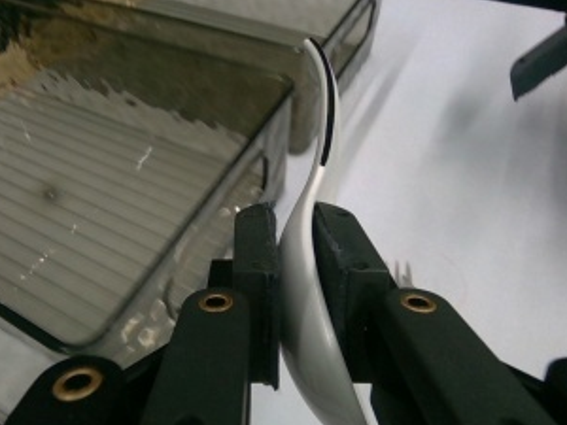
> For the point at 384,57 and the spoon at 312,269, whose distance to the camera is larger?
The farther one is the point at 384,57.
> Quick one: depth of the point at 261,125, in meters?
The point at 261,125 sits about 0.177 meters away.
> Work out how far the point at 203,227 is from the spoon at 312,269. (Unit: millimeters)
77 millimeters or so.
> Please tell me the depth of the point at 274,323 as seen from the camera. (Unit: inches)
Looks like 3.1 inches.
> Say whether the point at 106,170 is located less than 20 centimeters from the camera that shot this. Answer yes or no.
No.
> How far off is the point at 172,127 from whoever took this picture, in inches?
Estimated at 10.5 inches.
